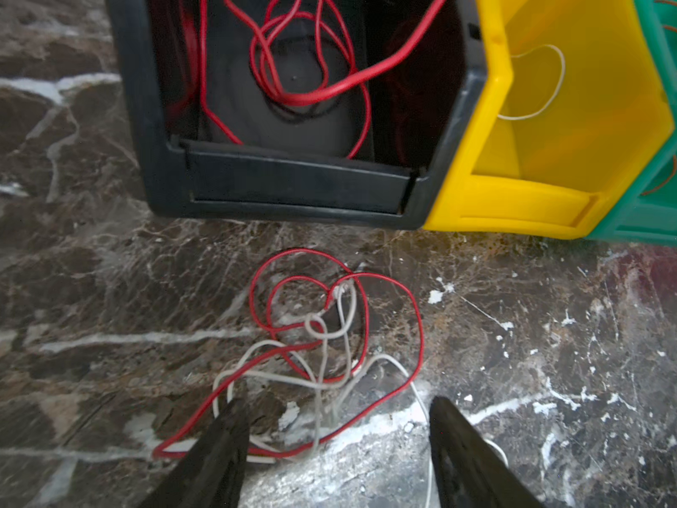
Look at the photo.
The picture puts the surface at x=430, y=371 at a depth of 0.162 m.
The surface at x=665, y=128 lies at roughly 0.143 m from the camera.
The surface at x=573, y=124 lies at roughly 0.178 m from the camera.
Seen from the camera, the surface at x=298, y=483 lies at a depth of 0.130 m.
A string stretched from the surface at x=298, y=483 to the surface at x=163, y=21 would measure 0.174 m.
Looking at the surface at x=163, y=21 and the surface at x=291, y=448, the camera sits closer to the surface at x=163, y=21.
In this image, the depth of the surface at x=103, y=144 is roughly 0.131 m.
